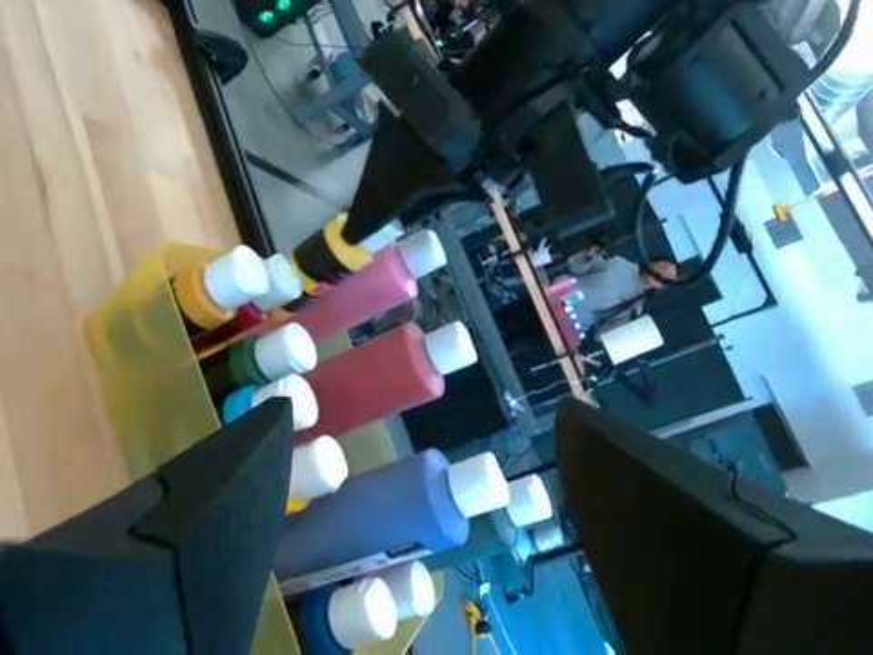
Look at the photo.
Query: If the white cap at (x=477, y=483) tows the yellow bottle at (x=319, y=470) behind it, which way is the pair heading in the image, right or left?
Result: right
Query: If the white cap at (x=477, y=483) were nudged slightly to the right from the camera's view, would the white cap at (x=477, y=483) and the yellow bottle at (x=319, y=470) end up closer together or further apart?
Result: further apart
